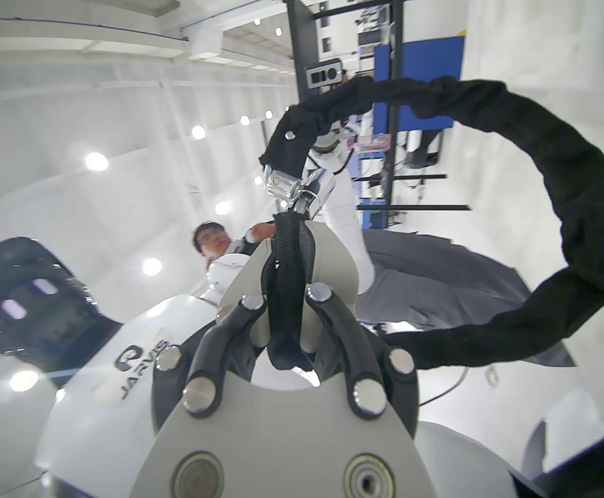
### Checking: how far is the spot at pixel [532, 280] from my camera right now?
approximately 0.9 feet

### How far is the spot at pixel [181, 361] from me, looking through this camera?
approximately 0.2 feet

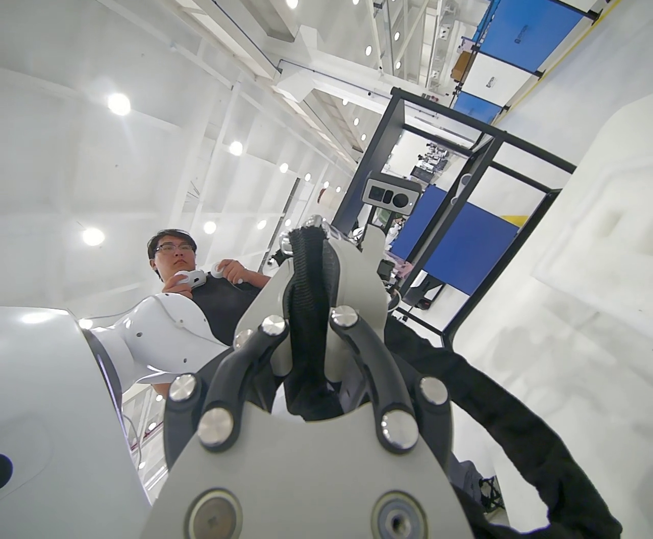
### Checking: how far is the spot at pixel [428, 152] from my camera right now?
approximately 17.4 feet

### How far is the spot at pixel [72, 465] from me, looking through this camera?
approximately 0.5 feet

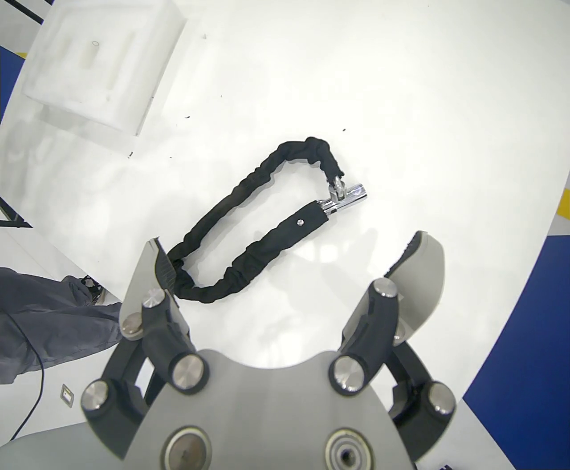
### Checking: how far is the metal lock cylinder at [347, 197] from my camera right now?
approximately 0.8 feet

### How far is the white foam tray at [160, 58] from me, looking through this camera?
approximately 1.0 feet

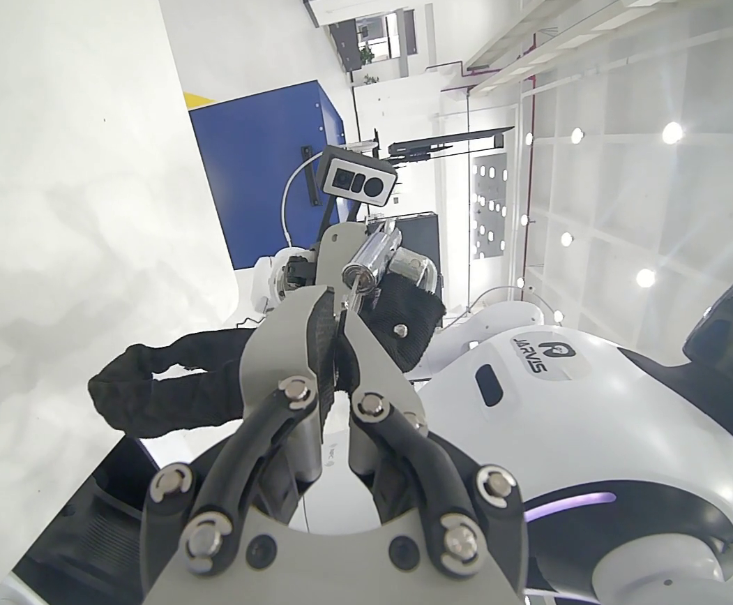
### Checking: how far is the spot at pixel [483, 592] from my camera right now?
approximately 0.2 feet

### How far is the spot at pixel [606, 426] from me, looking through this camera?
approximately 0.9 feet

